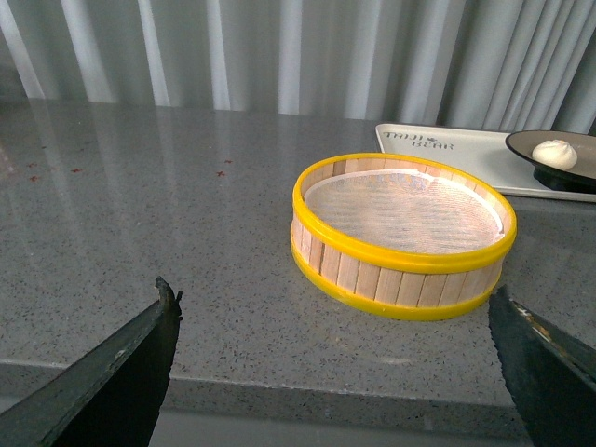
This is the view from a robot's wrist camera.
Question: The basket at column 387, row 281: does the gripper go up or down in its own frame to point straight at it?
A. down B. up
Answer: A.

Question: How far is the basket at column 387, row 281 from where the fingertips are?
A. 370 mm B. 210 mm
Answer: B.

